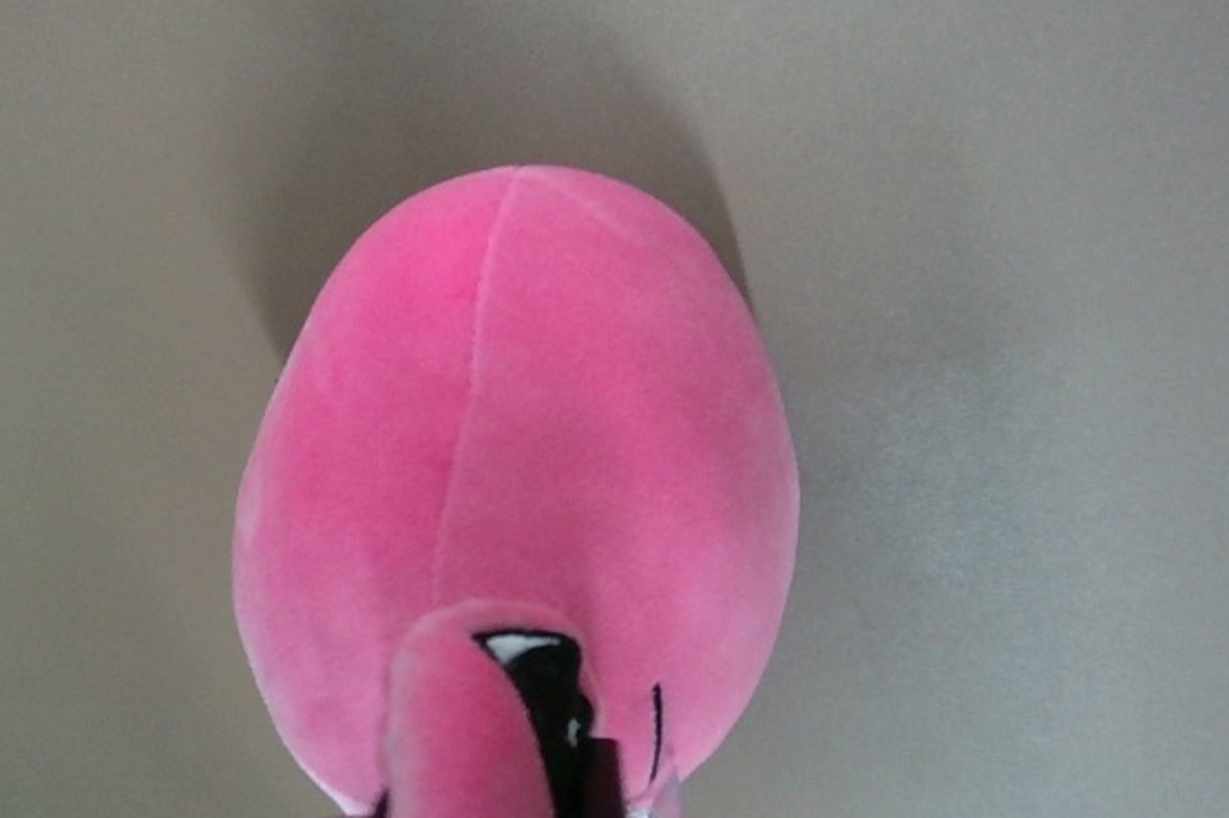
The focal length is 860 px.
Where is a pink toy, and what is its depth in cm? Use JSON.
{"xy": [524, 445], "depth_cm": 14.9}
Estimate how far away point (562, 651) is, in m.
0.131
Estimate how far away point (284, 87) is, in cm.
23.5
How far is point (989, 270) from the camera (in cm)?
22.0
